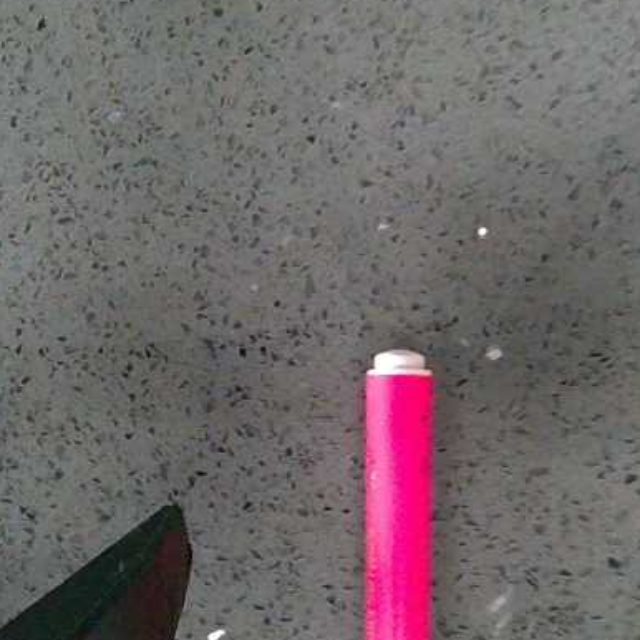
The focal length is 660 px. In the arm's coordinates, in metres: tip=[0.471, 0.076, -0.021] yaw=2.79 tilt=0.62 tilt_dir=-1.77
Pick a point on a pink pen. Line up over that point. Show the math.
Pink pen: pixel (398, 382)
Going straight down, the gripper lands at: (452, 495)
Offset right in the image ≈ -0.013 m
Offset up in the image ≈ 0.026 m
Image right, in the arm's axes = (cos(yaw), sin(yaw)) = (cos(2.79), sin(2.79)) = (-0.939, 0.344)
Image up, in the arm's axes = (-sin(yaw), cos(yaw)) = (-0.344, -0.939)
Move = offset right × image right + offset up × image up = -0.013 × (-0.939, 0.344) + 0.026 × (-0.344, -0.939) = (0.003, -0.029) m
Target = tip + move = (0.471, 0.076) + (0.003, -0.029) = (0.474, 0.047) m
Length of the move = √(0.003² + (-0.029)²) = 0.029 m
Lined up before moving (within 0.02 m)? 0.029 ≥ 0.02, so no
